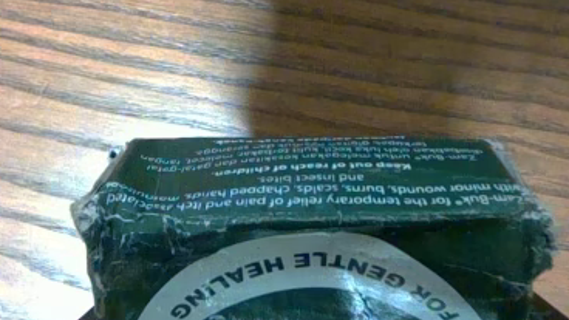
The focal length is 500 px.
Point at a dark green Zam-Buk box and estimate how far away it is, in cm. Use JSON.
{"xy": [317, 265], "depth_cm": 6.5}
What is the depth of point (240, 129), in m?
0.141
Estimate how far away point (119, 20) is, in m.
0.134
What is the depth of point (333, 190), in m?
0.070
